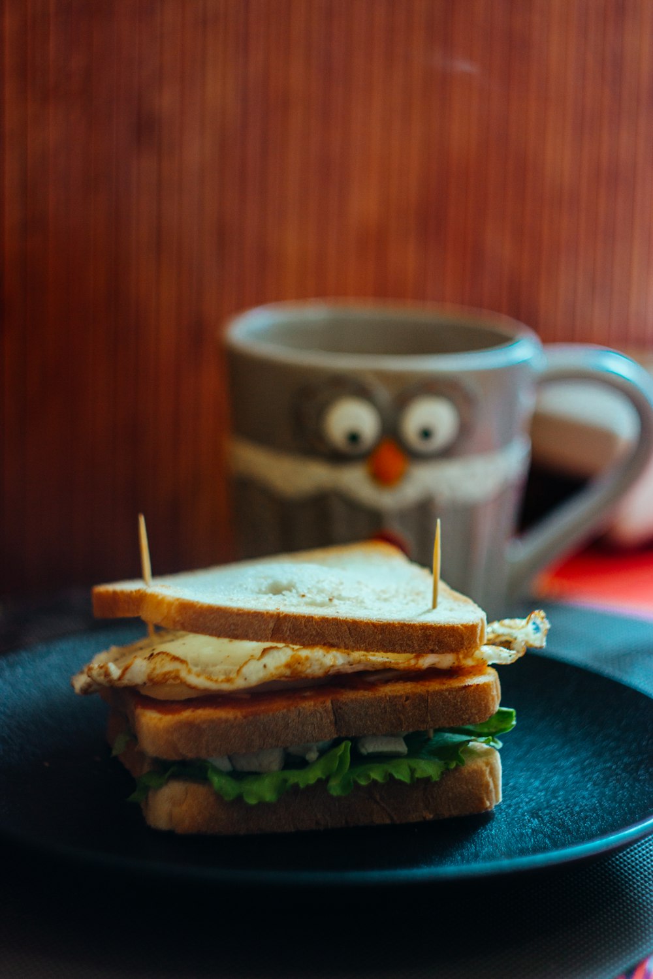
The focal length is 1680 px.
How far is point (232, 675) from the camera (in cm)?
49.1
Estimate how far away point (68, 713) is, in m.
0.54
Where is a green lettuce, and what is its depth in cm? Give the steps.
Position in the image: (337, 765)
Endpoints: (132, 795), (514, 724)
Apparent span = √((514 - 132)² + (795 - 724)²) = 389 px
Real span ≈ 11.3 cm
Depth = focal length × real span / apparent span = 1680 × 11.3 / 389 = 48.8 cm
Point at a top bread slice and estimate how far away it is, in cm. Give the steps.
Position in the image: (307, 603)
Endpoints: (93, 594), (480, 609)
Apparent span = √((480 - 93)² + (609 - 594)²) = 387 px
Real span ≈ 11.9 cm
Depth = focal length × real span / apparent span = 1680 × 11.9 / 387 = 51.7 cm
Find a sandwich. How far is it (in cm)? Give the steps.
Position in the image: (307, 694)
Endpoints: (76, 690), (499, 694)
Apparent span = √((499 - 76)² + (694 - 690)²) = 423 px
Real span ≈ 12.5 cm
Depth = focal length × real span / apparent span = 1680 × 12.5 / 423 = 49.6 cm
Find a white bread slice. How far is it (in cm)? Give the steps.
Position in the image: (305, 714)
Endpoints: (119, 728), (498, 696)
Apparent span = √((498 - 119)² + (728 - 696)²) = 380 px
Real span ≈ 11.2 cm
Depth = focal length × real span / apparent span = 1680 × 11.2 / 380 = 49.5 cm
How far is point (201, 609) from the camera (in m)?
0.50
